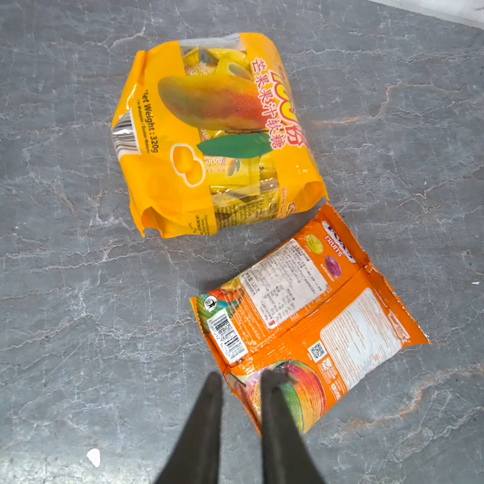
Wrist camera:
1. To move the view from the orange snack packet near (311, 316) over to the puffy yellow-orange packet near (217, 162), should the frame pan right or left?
Left.
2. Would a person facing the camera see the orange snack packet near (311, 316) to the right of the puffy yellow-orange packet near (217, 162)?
No.
